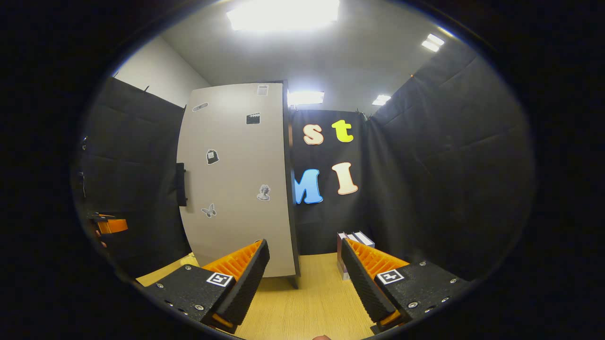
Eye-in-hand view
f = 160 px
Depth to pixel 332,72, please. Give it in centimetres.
Approximately 65.7 centimetres
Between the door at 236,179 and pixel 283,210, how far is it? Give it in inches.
Approximately 2.6 inches
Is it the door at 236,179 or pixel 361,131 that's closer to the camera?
The door at 236,179
